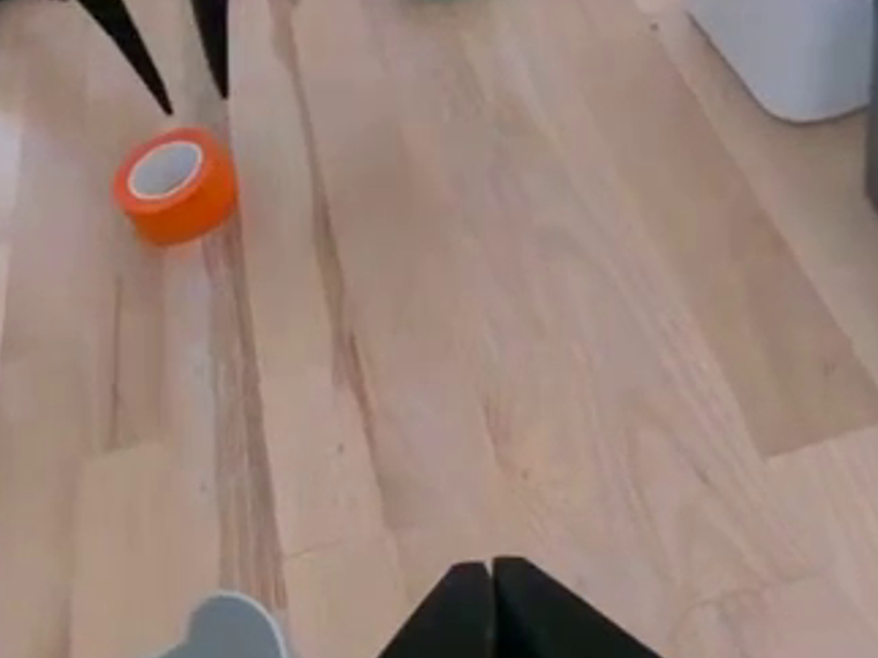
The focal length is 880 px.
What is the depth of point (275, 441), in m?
0.39
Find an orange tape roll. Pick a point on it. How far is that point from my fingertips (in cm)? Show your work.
Where the fingertips would meet: at (486, 595), depth: about 10.9 cm
Orange tape roll: at (175, 188), depth: about 45.9 cm
Forward = object depth - fingertip depth = 45.9 - 10.9 = 35.0 cm
Right of the fingertips: about -12.8 cm
Down from the fingertips: about -15.2 cm
Straight-line distance = sqrt(forward^2 + right^2 + down^2) = sqrt(35.0^2 + (-12.8)^2 + (-15.2)^2) = 40.2 cm
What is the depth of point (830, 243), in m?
0.36
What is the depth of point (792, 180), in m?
0.38
